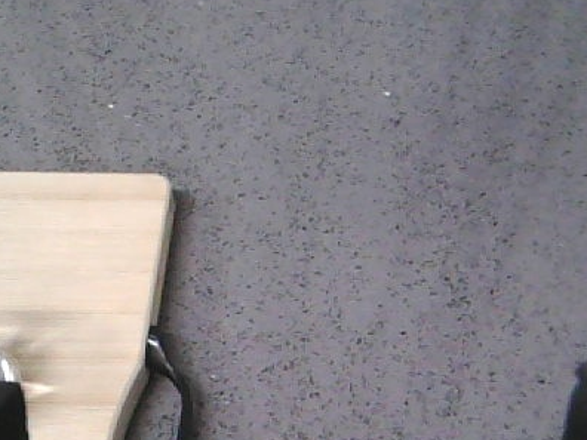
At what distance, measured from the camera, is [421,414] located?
0.957ft

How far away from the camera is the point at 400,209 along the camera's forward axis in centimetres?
35.8

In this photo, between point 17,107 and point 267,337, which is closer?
point 267,337

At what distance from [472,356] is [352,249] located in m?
0.075

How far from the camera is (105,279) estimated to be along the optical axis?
31.2 cm

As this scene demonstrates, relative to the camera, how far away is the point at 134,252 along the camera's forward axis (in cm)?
32.1

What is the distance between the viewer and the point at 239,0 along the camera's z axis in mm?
464

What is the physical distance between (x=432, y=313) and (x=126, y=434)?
0.455ft

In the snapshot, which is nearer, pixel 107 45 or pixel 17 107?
pixel 17 107

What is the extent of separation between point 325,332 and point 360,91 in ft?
0.515

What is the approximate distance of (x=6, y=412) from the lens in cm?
10.1

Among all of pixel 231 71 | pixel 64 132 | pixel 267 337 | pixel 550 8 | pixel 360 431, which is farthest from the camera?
pixel 550 8

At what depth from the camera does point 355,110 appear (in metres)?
0.402

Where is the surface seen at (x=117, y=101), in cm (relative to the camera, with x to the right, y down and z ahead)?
(-9.8, -6.6, 40.8)

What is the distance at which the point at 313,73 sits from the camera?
1.383ft

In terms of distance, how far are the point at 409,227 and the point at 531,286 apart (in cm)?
6.2

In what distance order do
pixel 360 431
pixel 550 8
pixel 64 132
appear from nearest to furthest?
1. pixel 360 431
2. pixel 64 132
3. pixel 550 8

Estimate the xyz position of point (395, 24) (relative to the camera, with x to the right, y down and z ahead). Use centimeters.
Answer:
(6.2, -12.0, 44.8)

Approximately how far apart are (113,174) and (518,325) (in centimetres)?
19.9

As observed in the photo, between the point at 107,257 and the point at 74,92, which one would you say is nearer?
the point at 107,257

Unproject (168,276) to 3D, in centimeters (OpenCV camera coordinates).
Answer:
(-5.8, 2.6, 33.5)

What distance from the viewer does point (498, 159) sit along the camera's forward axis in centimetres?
37.8

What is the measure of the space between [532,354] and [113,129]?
0.791ft
